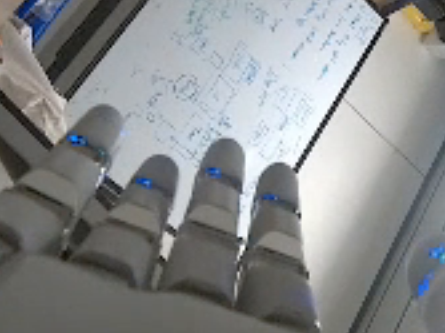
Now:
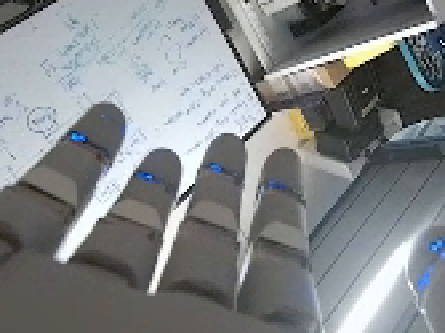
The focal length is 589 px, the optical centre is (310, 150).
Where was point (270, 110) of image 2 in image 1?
[385, 15]
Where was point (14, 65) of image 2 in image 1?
[150, 45]
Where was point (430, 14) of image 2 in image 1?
out of view
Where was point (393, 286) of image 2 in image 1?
out of view
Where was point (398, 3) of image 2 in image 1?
out of view
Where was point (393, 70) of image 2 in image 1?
out of view
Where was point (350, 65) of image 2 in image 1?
out of view
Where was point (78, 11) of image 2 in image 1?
out of view
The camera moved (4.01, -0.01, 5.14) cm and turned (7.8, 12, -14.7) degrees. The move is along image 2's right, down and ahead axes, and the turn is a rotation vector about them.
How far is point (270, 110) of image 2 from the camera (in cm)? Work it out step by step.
Same point in image 1: (385, 15)
Lens distortion: small, but non-square pixels can throw off triangulation
Estimated depth: about 239.4 cm
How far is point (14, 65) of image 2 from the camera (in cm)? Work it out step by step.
Same point in image 1: (150, 45)
Lens distortion: small, but non-square pixels can throw off triangulation
Estimated depth: about 178.6 cm
